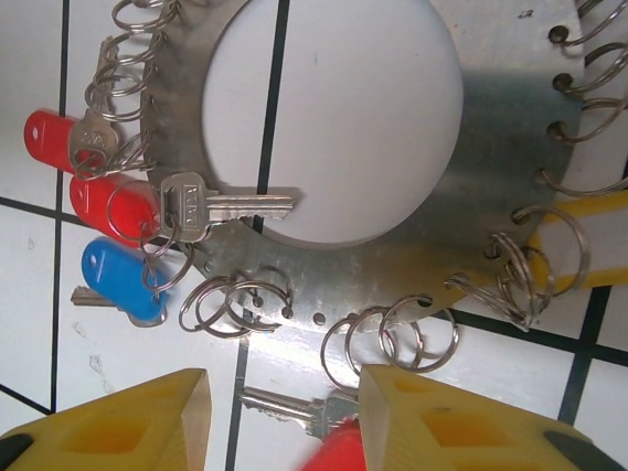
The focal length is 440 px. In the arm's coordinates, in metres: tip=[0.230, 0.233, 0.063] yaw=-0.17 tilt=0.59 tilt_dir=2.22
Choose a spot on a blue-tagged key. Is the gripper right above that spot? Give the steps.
Blue-tagged key: at (112, 267)
Spot straight below the gripper: (354, 322)
Gap right in the image ≈ -0.100 m
Gap up in the image ≈ 0.013 m
Image right, in the arm's axes = (cos(yaw), sin(yaw)) = (cos(-0.17), sin(-0.17)) = (0.986, -0.169)
Image up, in the arm's axes = (-sin(yaw), cos(yaw)) = (0.169, 0.986)
Move = gap right × image right + gap up × image up = -0.100 × (0.986, -0.169) + 0.013 × (0.169, 0.986) = (-0.096, 0.030) m
Target = tip + move = (0.230, 0.233) + (-0.096, 0.030) = (0.134, 0.263) m
Distance to move = √((-0.096)² + 0.030²) = 0.101 m
Lined up (within 0.02 m)? 0.101 ≥ 0.02, so no
